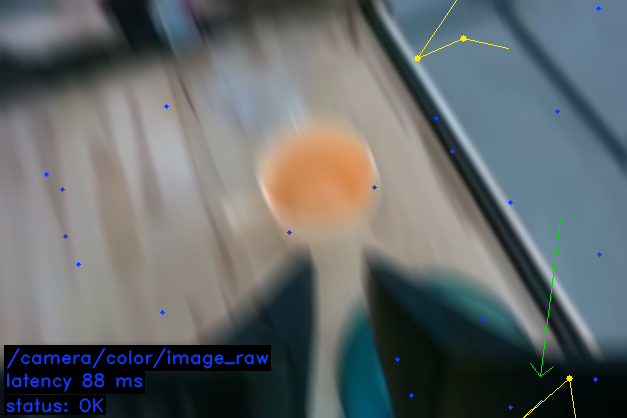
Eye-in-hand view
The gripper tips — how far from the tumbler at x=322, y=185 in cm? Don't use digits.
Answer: Twenty-seven centimetres
